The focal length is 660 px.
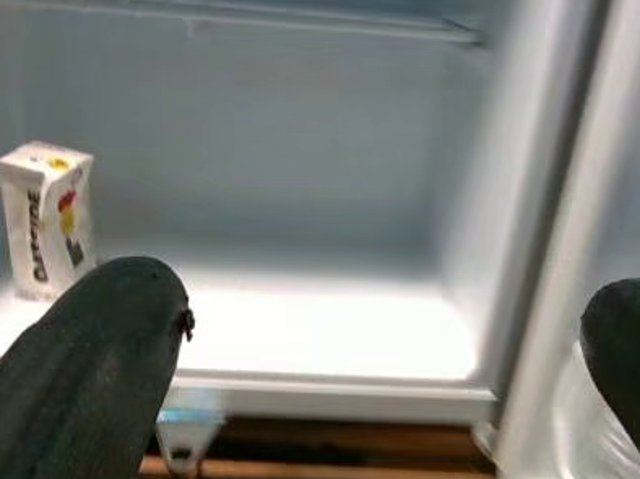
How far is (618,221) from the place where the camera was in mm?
227

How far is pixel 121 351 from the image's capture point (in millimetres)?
76

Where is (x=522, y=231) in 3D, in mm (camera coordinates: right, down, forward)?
(111, -4, 355)

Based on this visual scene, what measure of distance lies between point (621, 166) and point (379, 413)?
9.44 inches

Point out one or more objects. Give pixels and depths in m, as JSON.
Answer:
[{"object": "small white drink carton", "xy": [44, 221], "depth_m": 0.404}]

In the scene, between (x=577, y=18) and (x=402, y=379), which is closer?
(x=577, y=18)

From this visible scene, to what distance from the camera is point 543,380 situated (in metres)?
0.26

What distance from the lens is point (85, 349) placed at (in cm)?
7.0

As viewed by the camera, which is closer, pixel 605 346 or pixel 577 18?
pixel 605 346

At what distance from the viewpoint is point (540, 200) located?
0.34m

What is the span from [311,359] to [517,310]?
129mm

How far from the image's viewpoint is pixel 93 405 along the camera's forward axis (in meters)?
0.07

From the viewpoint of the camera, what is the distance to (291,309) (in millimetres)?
458

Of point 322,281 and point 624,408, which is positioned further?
point 322,281

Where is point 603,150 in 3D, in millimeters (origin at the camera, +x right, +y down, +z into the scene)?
(95, -30, 217)

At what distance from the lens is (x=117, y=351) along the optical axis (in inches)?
2.95

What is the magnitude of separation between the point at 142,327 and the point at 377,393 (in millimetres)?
334

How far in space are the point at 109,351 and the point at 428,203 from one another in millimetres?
479
